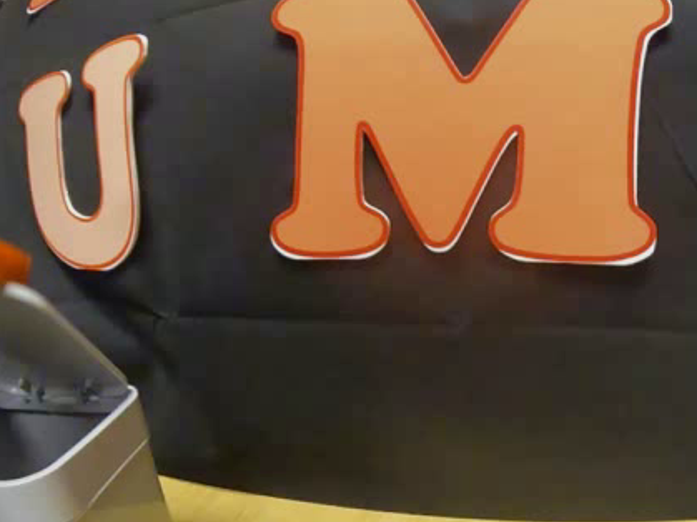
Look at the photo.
**Question:** Am I right that the surface at <608, 148> is closer to the camera than the surface at <506, 313>, or not? Answer yes or no.
**Answer:** yes

**Question:** Distance between the surface at <506, 313> and the surface at <202, 516> please
Reply in plain English.
**Answer:** Around 60.3cm.

**Question:** I want to know how far the surface at <190, 419> is from the camera. Reply in plain English.
**Answer:** I'd estimate 72.4cm.

